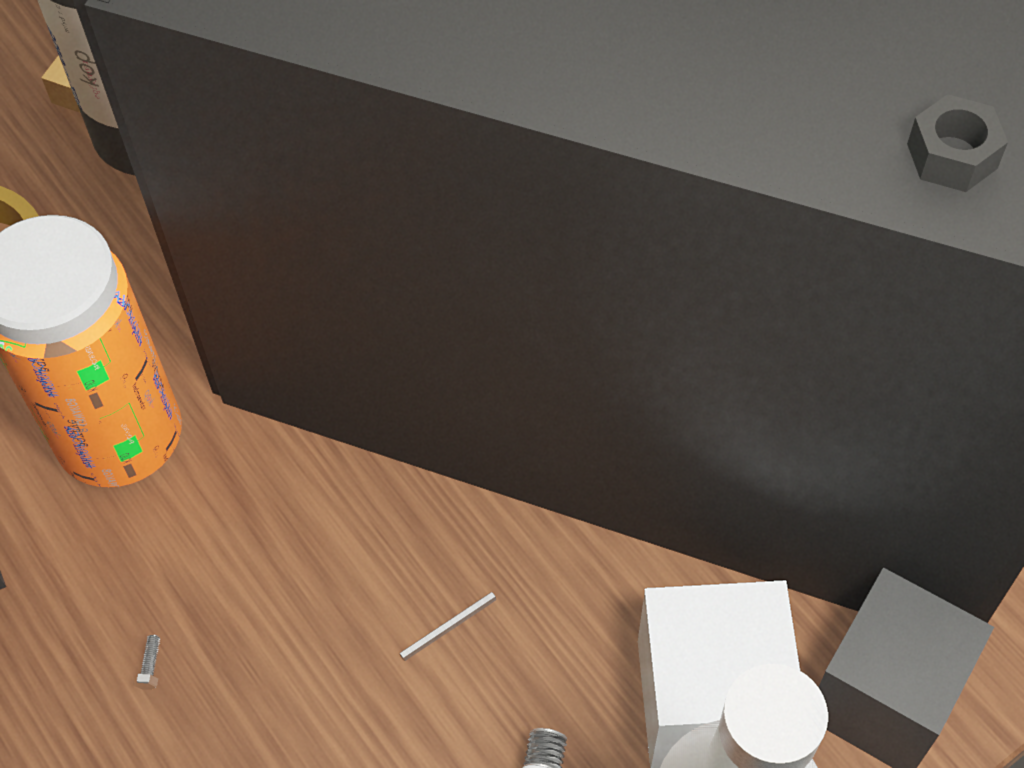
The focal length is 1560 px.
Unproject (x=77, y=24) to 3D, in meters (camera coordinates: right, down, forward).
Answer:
(-0.211, -0.175, 0.759)

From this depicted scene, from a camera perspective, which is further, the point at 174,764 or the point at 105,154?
the point at 105,154

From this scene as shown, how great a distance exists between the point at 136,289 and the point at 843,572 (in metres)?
0.390

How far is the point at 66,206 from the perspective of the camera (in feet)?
2.785

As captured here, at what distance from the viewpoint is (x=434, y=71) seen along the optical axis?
52.8cm

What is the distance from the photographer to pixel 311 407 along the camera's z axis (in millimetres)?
750

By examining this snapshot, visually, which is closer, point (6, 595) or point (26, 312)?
point (26, 312)

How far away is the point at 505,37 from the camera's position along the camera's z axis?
535 mm

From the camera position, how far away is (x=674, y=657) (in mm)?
648

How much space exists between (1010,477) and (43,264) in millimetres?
397

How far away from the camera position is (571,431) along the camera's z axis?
67.6cm

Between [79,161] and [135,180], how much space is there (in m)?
0.036

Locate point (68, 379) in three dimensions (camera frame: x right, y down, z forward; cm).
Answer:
(-19.0, -0.2, 66.8)

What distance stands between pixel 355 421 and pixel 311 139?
21.0 cm

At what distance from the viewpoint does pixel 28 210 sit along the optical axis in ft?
2.683

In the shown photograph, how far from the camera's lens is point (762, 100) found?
0.519 m

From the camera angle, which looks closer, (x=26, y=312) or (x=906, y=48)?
(x=906, y=48)

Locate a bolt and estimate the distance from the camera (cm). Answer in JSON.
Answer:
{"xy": [148, 665], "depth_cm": 70.5}
